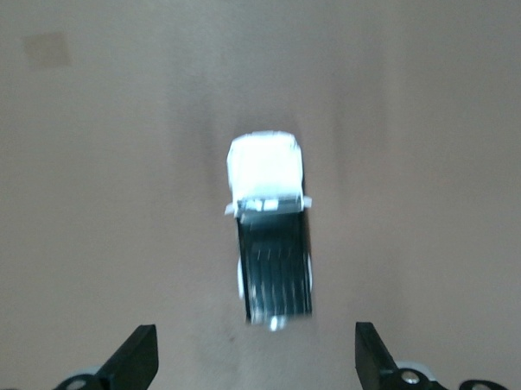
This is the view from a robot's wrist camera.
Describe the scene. A small toy vehicle with a white front and a dark, ridged rear sits on a plain brownish surface. Two black gripper fingers reach in from the bottom corners. The image is a little blurry, and there is a faint darker square patch at the upper left.
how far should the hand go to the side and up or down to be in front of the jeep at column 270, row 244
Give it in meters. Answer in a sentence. That's 0.004m right and 0.030m up.
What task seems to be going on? Probably picking up a toy vehicle.
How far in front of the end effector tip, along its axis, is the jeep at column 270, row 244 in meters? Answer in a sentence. It's 0.063m.
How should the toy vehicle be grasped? Close the fingers gently on its two long sides, near the middle of its body.
